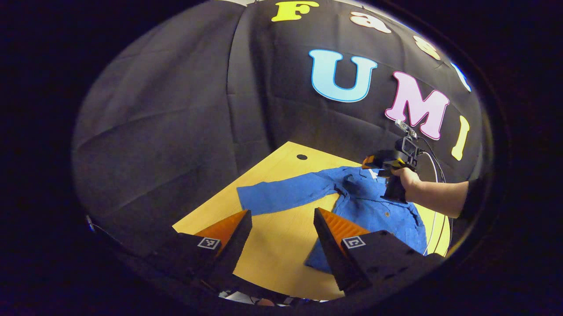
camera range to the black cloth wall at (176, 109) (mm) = 523
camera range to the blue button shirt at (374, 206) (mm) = 390
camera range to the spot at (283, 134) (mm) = 840
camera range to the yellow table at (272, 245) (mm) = 277
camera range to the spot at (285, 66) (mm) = 572
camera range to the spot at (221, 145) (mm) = 804
